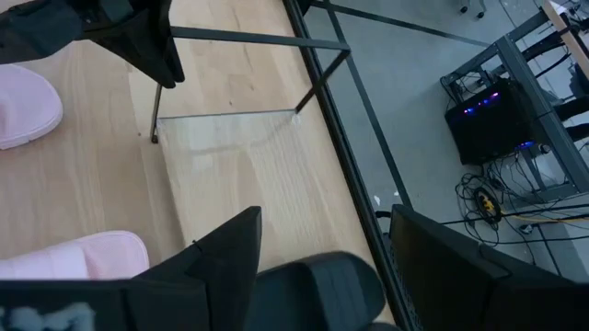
**how far forward along the approach axis is the shelved pink slide near (31, 109) relative to the finger tips
Report lengths in centimetres. Just the number.**
21.0

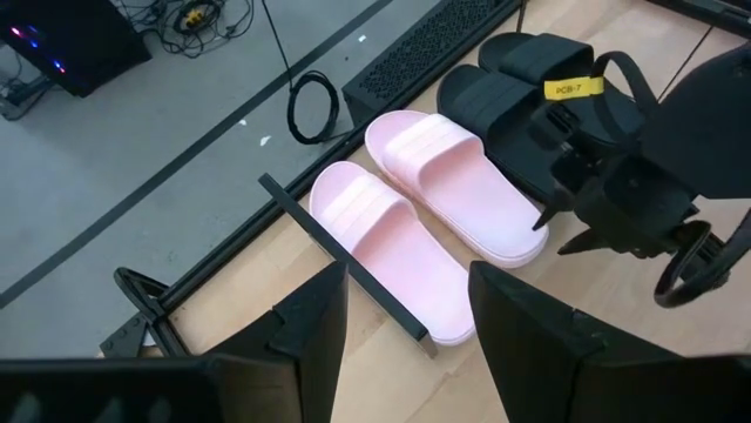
**how far forward along the approach axis is the shelved pink slide near (426, 152) relative to the finger tips
Report lengths in centimetres. Just the number.**
33.5

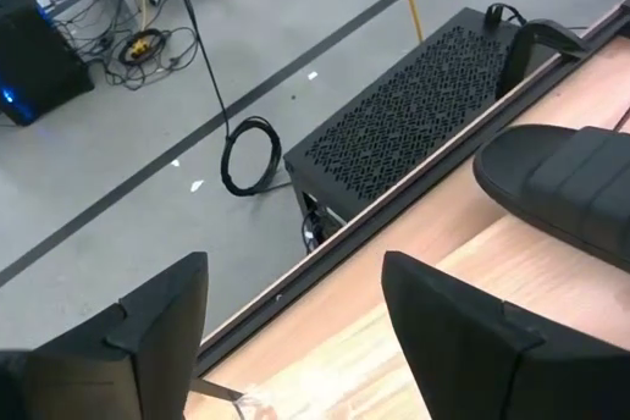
**how far forward along the approach axis is the black slide near (562, 175) relative to the finger tips
Report lengths in centimetres. Just the number.**
19.7

